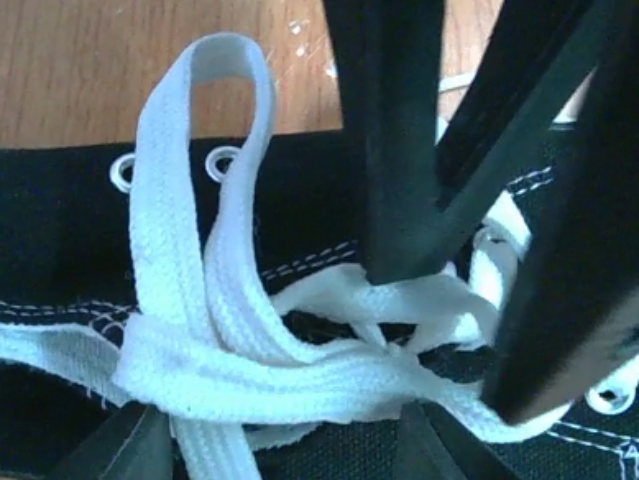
* **the spot at pixel (13, 158) distance to camera:** 116 millimeters
* **the spot at pixel (620, 196) range from camera:** 49 millimeters
* **camera-to-spot at pixel (480, 20) distance:** 176 millimeters
